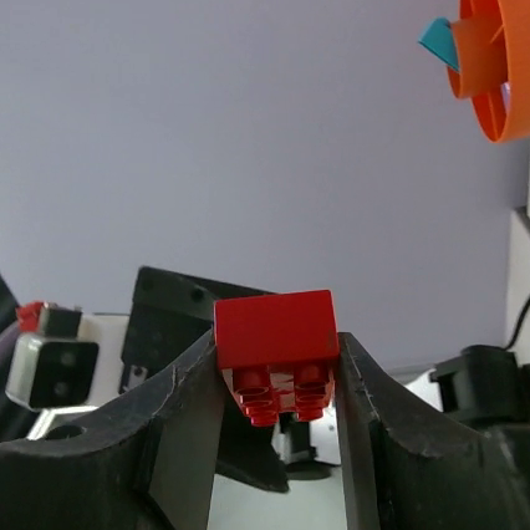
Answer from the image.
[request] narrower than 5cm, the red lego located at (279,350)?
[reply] yes
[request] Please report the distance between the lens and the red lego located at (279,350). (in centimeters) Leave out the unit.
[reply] 12.2
